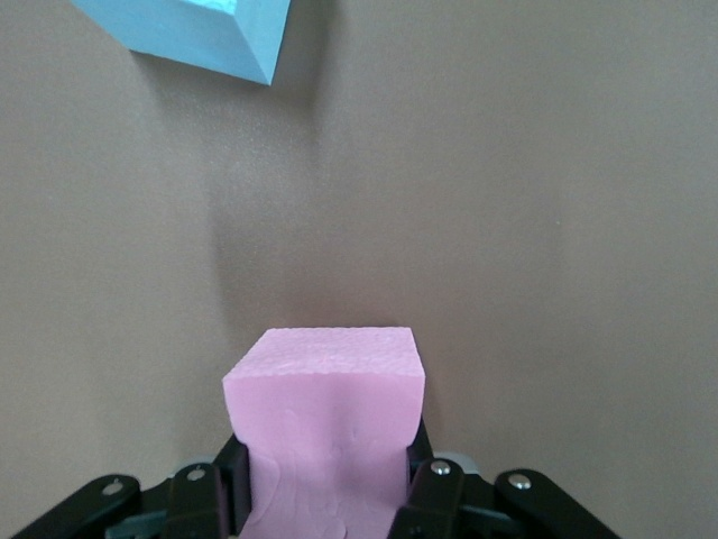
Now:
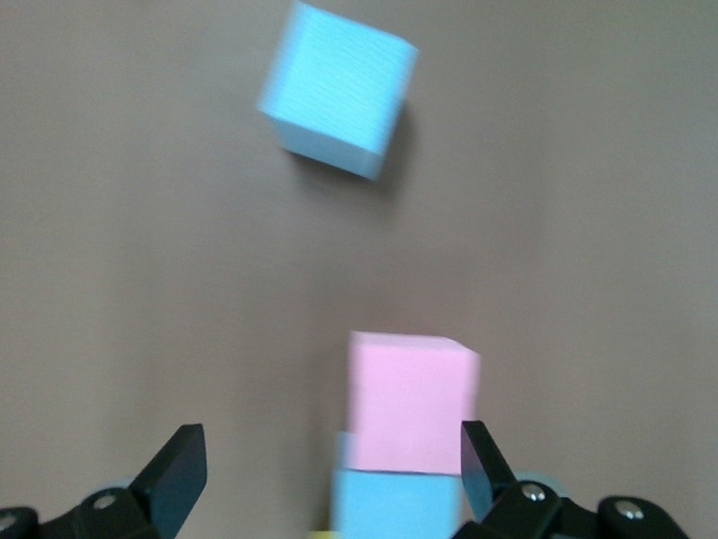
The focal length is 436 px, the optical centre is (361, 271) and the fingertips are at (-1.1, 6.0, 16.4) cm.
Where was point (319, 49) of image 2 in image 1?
out of view
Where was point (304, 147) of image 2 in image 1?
[150, 40]
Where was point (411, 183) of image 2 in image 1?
[335, 86]
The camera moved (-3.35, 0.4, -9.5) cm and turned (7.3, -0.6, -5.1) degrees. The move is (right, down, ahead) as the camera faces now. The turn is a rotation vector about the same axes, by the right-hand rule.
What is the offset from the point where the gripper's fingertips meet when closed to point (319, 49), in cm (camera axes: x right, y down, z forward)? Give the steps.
In image 1: out of view, so can't triangulate
Depth by eye ≈ 21.4 cm
Right of the camera = (x - centre x) · depth / focal length = (319 - 361) · 21.4 / 436 = -2.1 cm
Down from the camera = (y - centre y) · depth / focal length = (49 - 271) · 21.4 / 436 = -10.9 cm
From the fingertips = (right, down, depth) - fingertips = (-2.1, -10.9, 21.4) - (-1.1, 6.0, 16.4) = (-1.0, -16.9, 5.0) cm
Between the fingers? no
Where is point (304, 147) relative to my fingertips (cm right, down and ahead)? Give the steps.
In image 1: (150, 40)
Lens distortion: small
Corrected for the turn = (150, 40) rotated by (-7.3, 0.6, 5.1) degrees = (185, 92)
Disparity in x = 185 - 304 = -119 px
Pixels from centre = 185 - 361 = -176 px
Depth = (focal length · move right - pixels from centre · move ahead) / disparity = (436 · (-3.35) - (-176) · (-9.5)) / (-119) = (-1460.6 - 1672) / (-119) = -3132.6 / (-119) = 26.3 cm
Right of the camera = (x - centre x) · depth / focal length = (304 - 361) · 26.3 / 436 = -3.4 cm
Down from the camera = (y - centre y) · depth / focal length = (147 - 271) · 26.3 / 436 = -7.5 cm
From the fingertips = (right, down, depth) - fingertips = (-3.4, -7.5, 26.3) - (-1.1, 6.0, 16.4) = (-2.3, -13.5, 9.9) cm
Between the fingers? no
